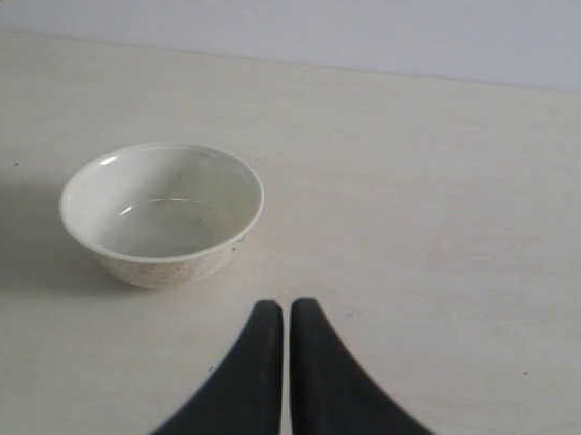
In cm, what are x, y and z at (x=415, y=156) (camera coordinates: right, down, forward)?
(12.4, -6.0, 51.7)

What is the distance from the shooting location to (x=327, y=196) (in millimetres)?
452

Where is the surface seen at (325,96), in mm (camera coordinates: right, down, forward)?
(41, -142, 609)

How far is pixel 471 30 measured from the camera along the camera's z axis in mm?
637

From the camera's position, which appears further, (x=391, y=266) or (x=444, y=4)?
(x=444, y=4)

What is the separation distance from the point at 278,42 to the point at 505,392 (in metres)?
0.496

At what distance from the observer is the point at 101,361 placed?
305 millimetres

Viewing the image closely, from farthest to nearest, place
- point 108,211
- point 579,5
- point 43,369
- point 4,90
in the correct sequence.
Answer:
point 579,5 > point 4,90 > point 108,211 > point 43,369

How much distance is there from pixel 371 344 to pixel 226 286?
0.103 metres

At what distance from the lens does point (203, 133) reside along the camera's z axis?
0.515 meters

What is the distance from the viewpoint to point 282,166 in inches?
19.00

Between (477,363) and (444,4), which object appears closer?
(477,363)

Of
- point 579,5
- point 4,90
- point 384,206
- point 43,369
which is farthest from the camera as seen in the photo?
point 579,5

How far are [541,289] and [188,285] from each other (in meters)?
0.252

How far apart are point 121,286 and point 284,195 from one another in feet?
0.519

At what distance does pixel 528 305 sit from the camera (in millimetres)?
373

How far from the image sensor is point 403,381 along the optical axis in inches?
12.36

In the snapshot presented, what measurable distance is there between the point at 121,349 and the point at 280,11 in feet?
1.535

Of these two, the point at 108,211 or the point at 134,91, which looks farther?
the point at 134,91

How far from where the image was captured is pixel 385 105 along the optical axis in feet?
1.982

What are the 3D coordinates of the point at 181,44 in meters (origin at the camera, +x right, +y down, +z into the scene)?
(-0.140, -0.224, 0.670)

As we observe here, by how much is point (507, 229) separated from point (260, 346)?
39.3cm

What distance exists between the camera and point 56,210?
1.323 ft
